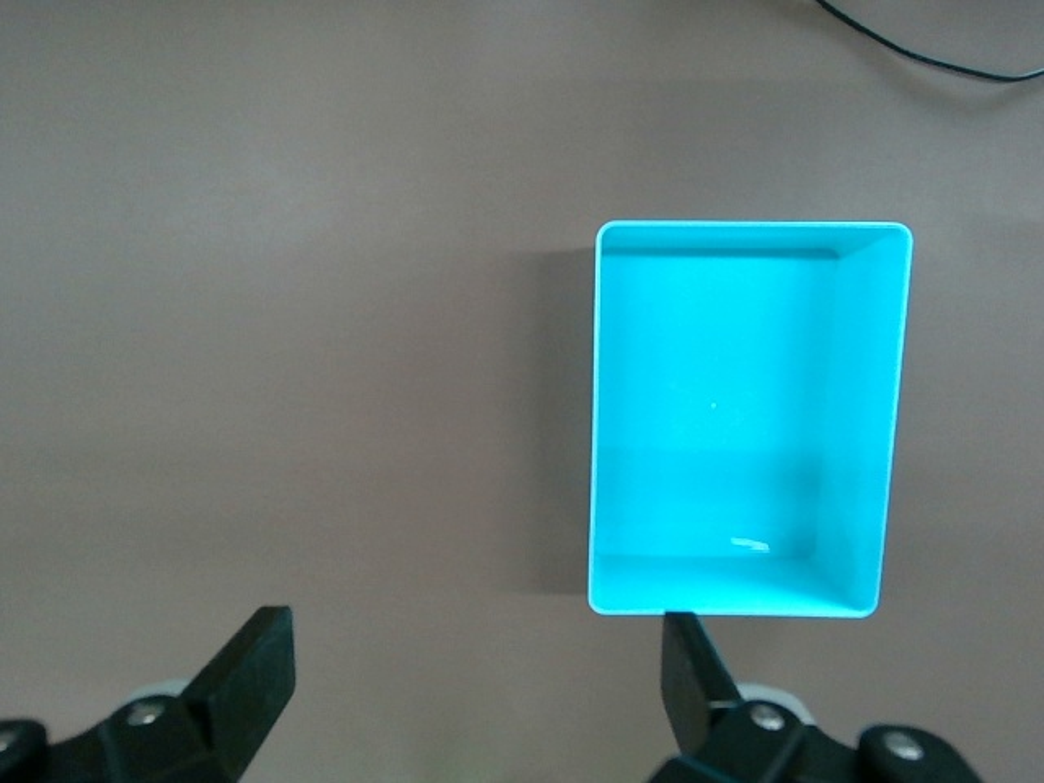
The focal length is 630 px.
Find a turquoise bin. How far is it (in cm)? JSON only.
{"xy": [747, 338], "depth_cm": 58.9}
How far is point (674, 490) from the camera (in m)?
0.610
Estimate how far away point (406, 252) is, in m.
0.584
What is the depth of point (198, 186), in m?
0.580
